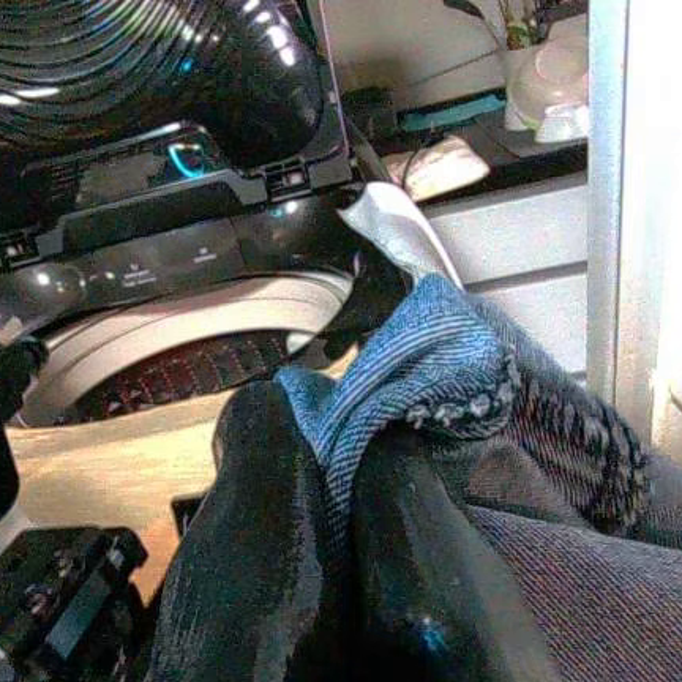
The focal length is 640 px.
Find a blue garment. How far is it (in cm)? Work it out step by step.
Pixel: (436, 370)
Endpoints: (306, 438), (497, 335)
Size in the image = sqrt((497 - 306)**2 + (438 - 335)**2) = 217 px
True size ~ 2.9 cm
Depth = focal length * true size / size in the image = 640 * 2.9 / 217 = 8.6 cm
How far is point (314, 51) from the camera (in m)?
0.649
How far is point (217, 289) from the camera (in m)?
0.848
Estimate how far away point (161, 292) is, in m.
0.798
